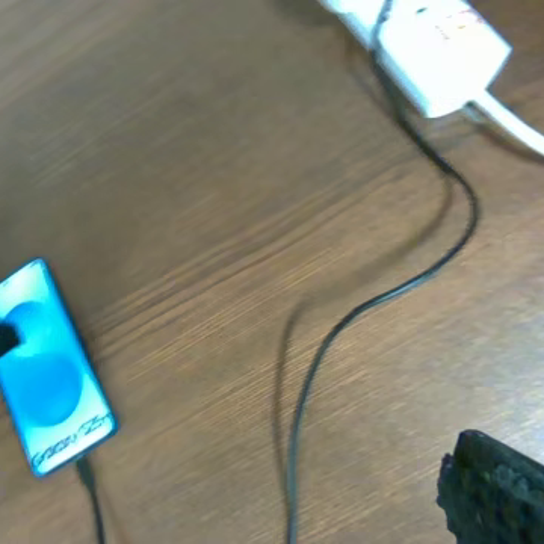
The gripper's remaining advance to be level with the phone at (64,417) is 0.211 m.
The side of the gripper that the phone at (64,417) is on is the left.
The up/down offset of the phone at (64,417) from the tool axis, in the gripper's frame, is 0.178 m down.
